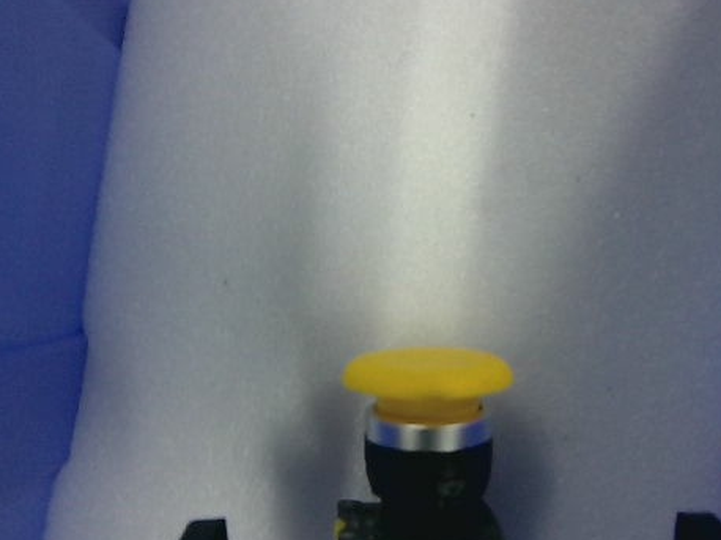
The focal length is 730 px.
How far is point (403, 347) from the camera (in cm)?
19.3
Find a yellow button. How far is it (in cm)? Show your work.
Pixel: (433, 388)
Opposite edges: (347, 386), (509, 386)
Apparent span = 509 - 347 = 162 px
True span ≈ 4.1 cm
Depth = focal length · true span / apparent span = 730 · 4.1 / 162 = 18.5 cm
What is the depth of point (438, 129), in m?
0.195
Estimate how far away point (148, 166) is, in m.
0.190
